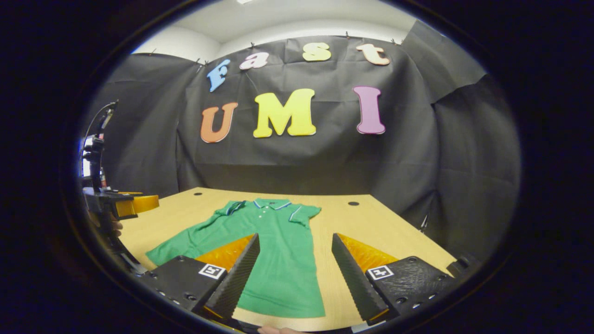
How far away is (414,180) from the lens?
2.038ft

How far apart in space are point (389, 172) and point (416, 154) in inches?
8.02

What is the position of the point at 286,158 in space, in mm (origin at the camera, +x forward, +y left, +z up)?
(775, 64, 75)

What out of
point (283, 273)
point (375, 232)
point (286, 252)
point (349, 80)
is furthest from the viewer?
point (349, 80)

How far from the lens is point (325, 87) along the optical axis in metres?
0.72

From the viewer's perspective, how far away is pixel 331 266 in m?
0.27

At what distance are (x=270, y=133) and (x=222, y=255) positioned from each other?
0.77 m

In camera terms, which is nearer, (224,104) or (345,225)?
(345,225)

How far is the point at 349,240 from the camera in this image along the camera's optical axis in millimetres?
123

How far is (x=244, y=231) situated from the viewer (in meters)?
0.41

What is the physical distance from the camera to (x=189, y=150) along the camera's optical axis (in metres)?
0.87

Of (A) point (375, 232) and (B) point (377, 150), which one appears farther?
(B) point (377, 150)

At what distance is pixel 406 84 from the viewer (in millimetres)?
567

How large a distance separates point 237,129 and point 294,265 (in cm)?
85.0

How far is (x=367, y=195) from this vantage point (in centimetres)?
76.1

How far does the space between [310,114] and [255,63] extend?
693 millimetres

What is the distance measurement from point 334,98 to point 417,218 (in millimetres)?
930

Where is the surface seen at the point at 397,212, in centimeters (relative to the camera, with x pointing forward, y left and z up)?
(66.3, -55.4, -25.8)

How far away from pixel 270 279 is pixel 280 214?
33.4 cm

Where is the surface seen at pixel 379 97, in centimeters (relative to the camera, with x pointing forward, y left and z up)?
(61.6, -43.8, 45.5)

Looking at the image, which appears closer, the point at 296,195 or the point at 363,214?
the point at 363,214

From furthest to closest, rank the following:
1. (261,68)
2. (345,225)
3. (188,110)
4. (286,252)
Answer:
(188,110)
(261,68)
(345,225)
(286,252)

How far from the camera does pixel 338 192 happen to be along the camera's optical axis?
31.31 inches
